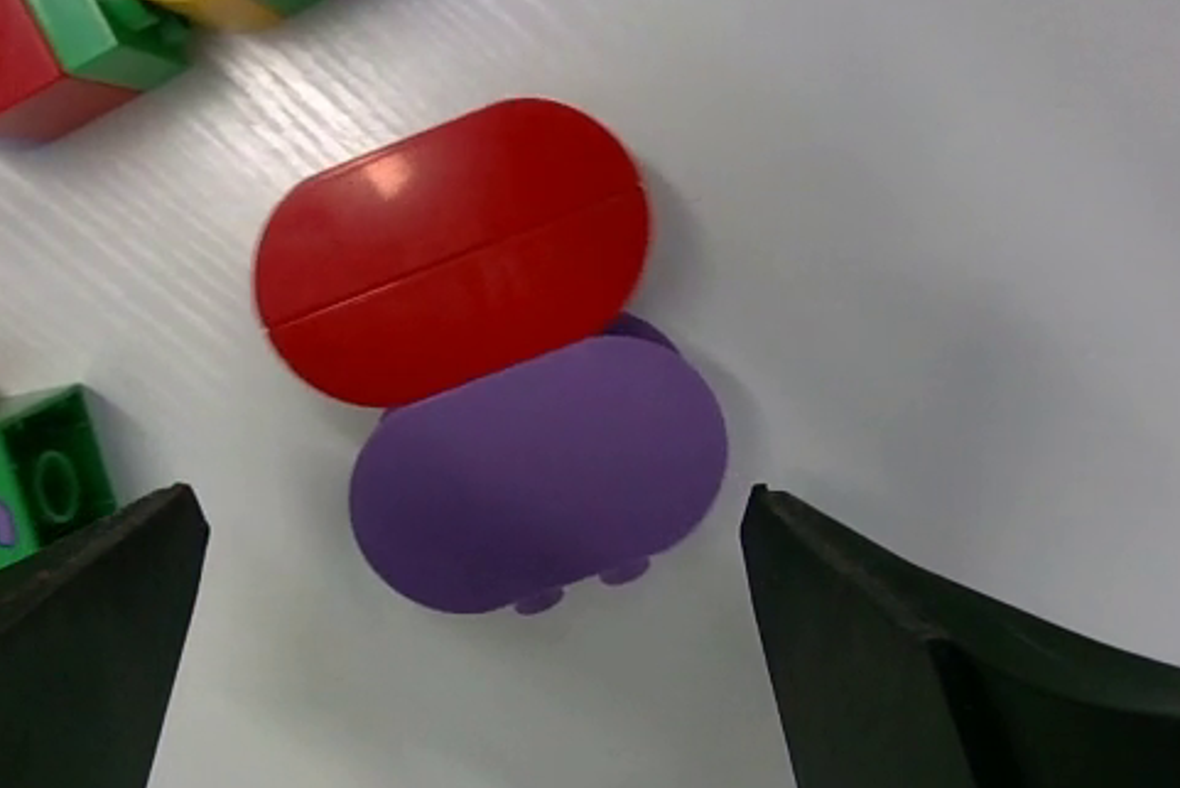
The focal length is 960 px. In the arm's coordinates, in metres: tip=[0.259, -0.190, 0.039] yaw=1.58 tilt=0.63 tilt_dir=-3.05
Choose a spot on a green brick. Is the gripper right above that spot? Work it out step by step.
Green brick: pixel (6, 482)
Where the gripper would land: (478, 493)
Offset right in the picture: about -0.077 m
Offset up in the picture: about 0.003 m
Picture right, in the arm's axes = (cos(yaw), sin(yaw)) = (cos(1.58), sin(1.58)) = (-0.009, 1.000)
Picture up, in the arm's axes = (-sin(yaw), cos(yaw)) = (-1.000, -0.009)
Move = offset right * picture right + offset up * picture up = -0.077 * (-0.009, 1.000) + 0.003 * (-1.000, -0.009) = (-0.002, -0.077) m
Goal = tip + move = (0.259, -0.190) + (-0.002, -0.077) = (0.257, -0.267) m
Length of the move = sqrt((-0.002)^2 + (-0.077)^2) = 0.077 m
Lined up (within 0.02 m)? 0.077 >= 0.02, so no
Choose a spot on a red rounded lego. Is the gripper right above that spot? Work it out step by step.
Red rounded lego: pixel (469, 249)
Where the gripper would land: (478, 493)
Offset right in the picture: about 0.000 m
Offset up in the picture: about 0.040 m
Picture right, in the arm's axes = (cos(yaw), sin(yaw)) = (cos(1.58), sin(1.58)) = (-0.009, 1.000)
Picture up, in the arm's axes = (-sin(yaw), cos(yaw)) = (-1.000, -0.009)
Move = offset right * picture right + offset up * picture up = 0.000 * (-0.009, 1.000) + 0.040 * (-1.000, -0.009) = (-0.040, 0.000) m
Goal = tip + move = (0.259, -0.190) + (-0.040, 0.000) = (0.219, -0.190) m
Length of the move = sqrt((-0.040)^2 + 0.000^2) = 0.040 m
Lined up (within 0.02 m)? 0.040 >= 0.02, so no
